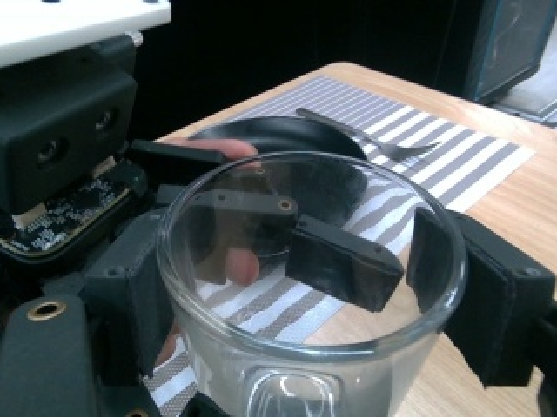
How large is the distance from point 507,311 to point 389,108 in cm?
42.9

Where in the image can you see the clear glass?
[310, 287]

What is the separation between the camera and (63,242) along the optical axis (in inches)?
4.31

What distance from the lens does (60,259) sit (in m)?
0.107

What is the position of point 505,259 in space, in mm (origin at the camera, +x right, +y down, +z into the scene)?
(43, 10, 73)

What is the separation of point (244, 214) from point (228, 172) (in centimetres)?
1.2

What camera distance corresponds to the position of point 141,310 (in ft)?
0.224

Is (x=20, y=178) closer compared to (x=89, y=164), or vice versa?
(x=20, y=178)

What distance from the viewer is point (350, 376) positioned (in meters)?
0.061

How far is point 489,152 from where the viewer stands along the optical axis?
37.8cm

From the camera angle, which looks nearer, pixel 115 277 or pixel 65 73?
pixel 115 277

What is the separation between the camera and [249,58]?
1.251 m

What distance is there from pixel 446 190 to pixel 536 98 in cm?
174.3

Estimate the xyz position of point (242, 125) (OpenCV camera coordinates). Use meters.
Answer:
(-0.040, -0.092, 0.419)

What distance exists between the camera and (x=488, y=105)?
66.61 inches

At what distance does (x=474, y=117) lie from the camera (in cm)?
43.0

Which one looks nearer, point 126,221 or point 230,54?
point 126,221

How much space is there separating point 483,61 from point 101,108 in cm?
160.9
